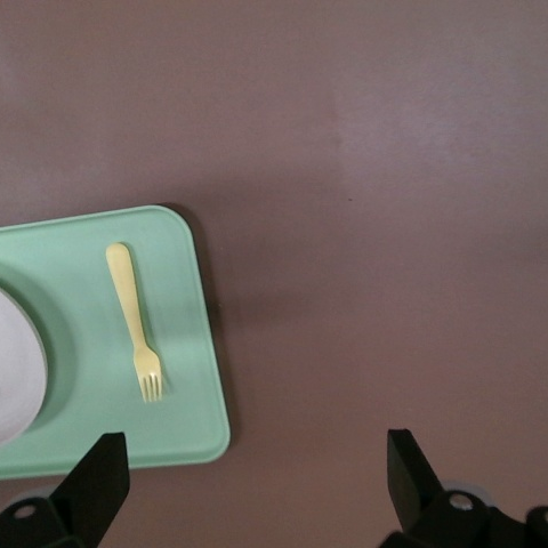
- Does aligning the hand with the tray seen at (49,263) involve moving right? Answer in JSON.
- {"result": false}
- The tray seen at (49,263) is how far from the camera (centimetres)? Answer in JSON.
- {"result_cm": 41.9}
- Do you know how far the fingertips are from the fork seen at (148,370) (centimetres)? Answer in JSON.
- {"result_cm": 30.4}
- Check the wrist cam and decide if the hand goes up or down to aim at the tray seen at (49,263). Answer in JSON.
- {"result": "up"}
